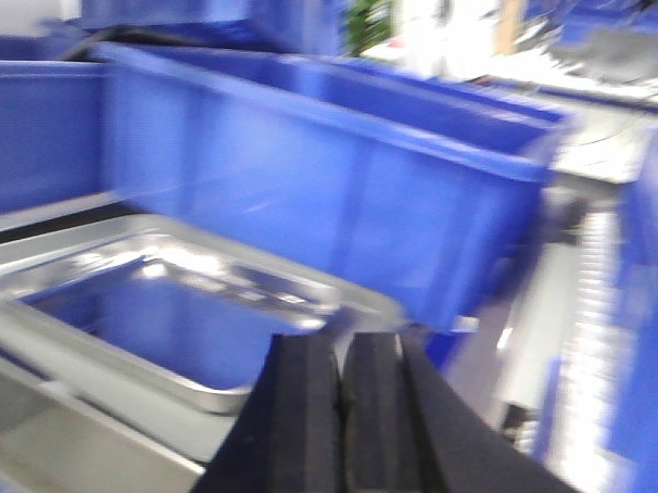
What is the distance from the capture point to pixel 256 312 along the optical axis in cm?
47.5

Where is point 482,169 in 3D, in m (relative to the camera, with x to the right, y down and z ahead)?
(0.120, -0.060, 0.420)

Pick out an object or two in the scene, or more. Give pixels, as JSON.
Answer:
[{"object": "shiny tray", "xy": [169, 306]}]

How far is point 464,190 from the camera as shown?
43.5 cm

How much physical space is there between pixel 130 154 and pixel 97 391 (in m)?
0.336

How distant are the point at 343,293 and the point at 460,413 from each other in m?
0.398

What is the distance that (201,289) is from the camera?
49.5cm

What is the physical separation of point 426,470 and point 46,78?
1.943ft

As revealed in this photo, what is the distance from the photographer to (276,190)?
51.3 centimetres

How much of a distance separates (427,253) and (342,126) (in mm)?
131

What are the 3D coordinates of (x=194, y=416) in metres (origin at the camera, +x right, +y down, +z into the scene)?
(-0.074, 0.094, 0.306)

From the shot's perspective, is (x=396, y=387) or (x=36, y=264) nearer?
(x=396, y=387)

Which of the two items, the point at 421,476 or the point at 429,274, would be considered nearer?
the point at 421,476

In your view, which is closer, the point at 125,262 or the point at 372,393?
the point at 372,393

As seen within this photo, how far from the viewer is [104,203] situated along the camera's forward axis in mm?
628

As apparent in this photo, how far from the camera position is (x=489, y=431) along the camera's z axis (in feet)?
0.274

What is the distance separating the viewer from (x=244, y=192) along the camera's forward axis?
53.2cm

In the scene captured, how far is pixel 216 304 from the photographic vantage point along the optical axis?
477 mm
